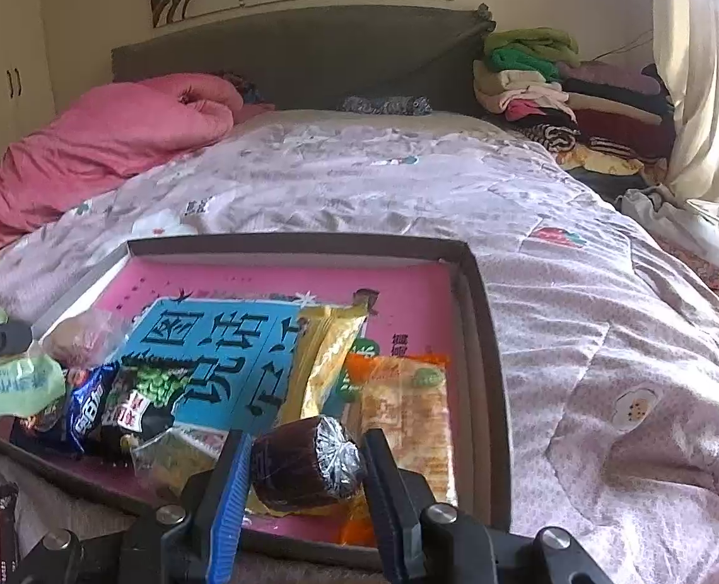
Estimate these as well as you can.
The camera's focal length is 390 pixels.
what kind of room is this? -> A bedroom
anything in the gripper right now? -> Yes, a dark brown wrapped item with a crinkled silvery end is between the jaws.
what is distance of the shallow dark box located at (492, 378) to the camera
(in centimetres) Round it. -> About 18 centimeters
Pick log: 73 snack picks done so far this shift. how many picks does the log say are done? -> 73 snack picks
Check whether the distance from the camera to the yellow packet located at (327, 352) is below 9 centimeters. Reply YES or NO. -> NO
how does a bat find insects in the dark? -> Most insect-eating bats use echolocation, making high-pitched calls and listening for the echoes.
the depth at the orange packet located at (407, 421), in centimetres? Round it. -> About 15 centimeters
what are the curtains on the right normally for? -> They cover a window to block light and give privacy.
